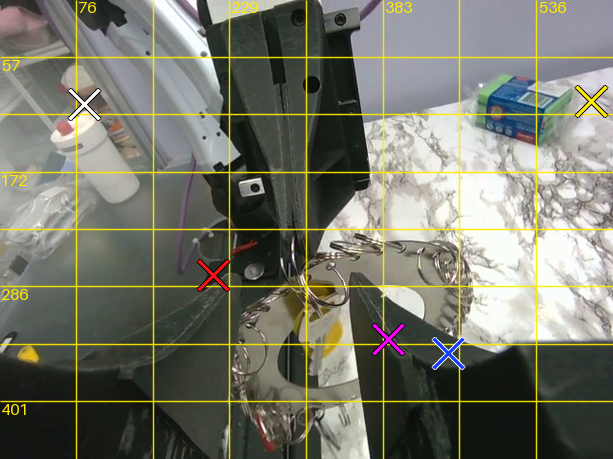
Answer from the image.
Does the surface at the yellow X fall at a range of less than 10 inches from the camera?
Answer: No
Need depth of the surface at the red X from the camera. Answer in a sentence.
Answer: I'd say 22.1 inches.
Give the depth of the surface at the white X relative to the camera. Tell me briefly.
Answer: Roughly 84.4 inches from the viewpoint.
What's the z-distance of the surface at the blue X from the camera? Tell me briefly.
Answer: 2.8 inches.
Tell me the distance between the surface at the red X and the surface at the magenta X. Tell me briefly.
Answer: About 20.0 inches, straight-line.
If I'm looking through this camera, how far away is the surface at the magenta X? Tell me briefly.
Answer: 3.2 inches from the camera.
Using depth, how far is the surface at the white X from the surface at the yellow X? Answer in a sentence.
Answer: That's roughly 94.1 inches.
